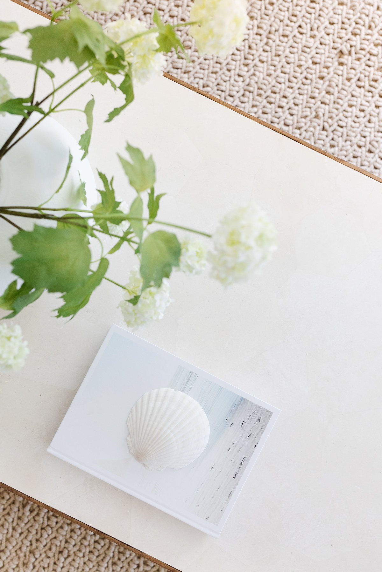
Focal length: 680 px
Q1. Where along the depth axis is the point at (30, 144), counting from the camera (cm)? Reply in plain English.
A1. Around 96 cm.

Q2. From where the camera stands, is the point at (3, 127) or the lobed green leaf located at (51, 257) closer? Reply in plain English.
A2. The lobed green leaf located at (51, 257), I think.

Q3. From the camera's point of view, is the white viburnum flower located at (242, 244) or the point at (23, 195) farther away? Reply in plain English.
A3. The point at (23, 195) is further away.

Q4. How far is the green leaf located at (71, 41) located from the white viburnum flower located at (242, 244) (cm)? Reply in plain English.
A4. Looks like 27 cm.

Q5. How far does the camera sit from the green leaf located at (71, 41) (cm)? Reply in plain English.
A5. 68 cm.

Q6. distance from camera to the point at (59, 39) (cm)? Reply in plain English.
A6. 67 cm, roughly.

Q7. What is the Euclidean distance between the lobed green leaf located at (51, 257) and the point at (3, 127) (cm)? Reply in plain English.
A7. About 32 cm apart.

